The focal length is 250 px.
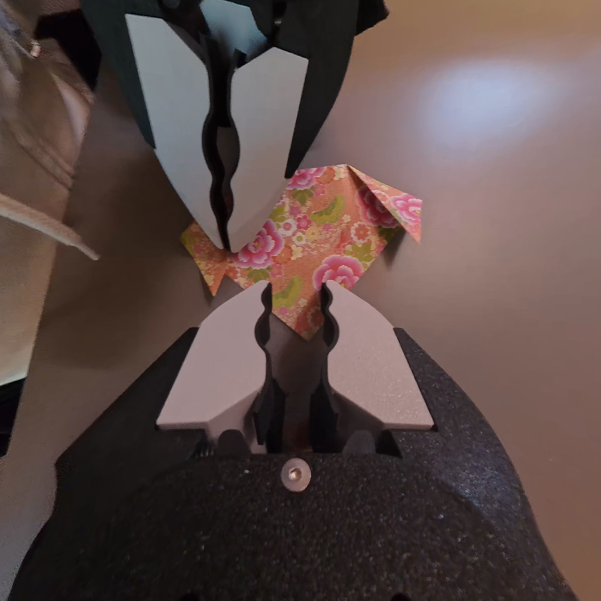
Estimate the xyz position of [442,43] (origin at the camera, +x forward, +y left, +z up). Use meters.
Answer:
(0.178, -0.101, 0.182)

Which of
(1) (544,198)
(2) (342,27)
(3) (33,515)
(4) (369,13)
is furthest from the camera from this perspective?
(1) (544,198)

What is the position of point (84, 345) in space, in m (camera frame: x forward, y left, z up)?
(0.146, 0.124, -0.026)

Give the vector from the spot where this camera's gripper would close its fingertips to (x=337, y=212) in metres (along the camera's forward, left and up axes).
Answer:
(0.011, -0.025, 0.046)

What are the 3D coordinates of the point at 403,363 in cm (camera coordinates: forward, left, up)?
(8.0, -3.3, -2.0)

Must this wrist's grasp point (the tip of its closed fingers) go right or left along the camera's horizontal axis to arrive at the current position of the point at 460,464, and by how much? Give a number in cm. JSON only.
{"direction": "right", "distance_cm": 3.7}

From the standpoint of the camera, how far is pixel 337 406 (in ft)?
0.232

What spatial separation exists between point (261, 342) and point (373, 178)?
0.125 m

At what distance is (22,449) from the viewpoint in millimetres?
135

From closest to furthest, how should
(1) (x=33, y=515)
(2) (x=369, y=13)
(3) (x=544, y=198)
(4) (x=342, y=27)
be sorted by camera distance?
(4) (x=342, y=27) → (2) (x=369, y=13) → (1) (x=33, y=515) → (3) (x=544, y=198)

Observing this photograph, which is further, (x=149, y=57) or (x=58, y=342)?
(x=58, y=342)

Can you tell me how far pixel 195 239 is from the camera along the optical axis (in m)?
0.156

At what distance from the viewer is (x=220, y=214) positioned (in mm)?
131

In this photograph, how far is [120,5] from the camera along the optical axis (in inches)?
3.29

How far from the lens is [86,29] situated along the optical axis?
10.21 inches

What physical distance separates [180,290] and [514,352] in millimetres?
191

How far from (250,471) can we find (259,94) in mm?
121

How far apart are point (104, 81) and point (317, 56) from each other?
187mm

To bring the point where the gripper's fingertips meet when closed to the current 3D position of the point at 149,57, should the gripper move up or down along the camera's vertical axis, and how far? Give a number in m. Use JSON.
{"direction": "up", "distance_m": 0.080}

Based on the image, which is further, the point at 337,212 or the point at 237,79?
the point at 337,212

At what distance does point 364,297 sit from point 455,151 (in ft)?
0.374

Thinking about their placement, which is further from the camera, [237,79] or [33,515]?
[33,515]

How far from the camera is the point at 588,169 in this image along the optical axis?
0.156 metres

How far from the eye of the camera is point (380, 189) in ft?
0.503

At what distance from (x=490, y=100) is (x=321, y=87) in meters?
0.151

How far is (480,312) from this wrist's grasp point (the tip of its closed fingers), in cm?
10.4

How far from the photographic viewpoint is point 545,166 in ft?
0.518
